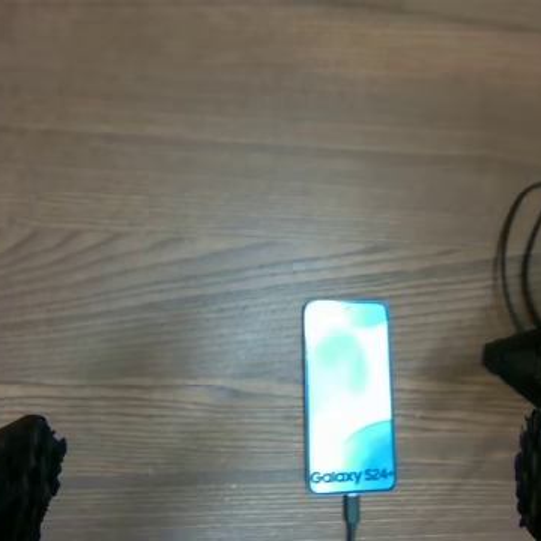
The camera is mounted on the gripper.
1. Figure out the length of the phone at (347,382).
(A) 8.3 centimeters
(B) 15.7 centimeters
(B)
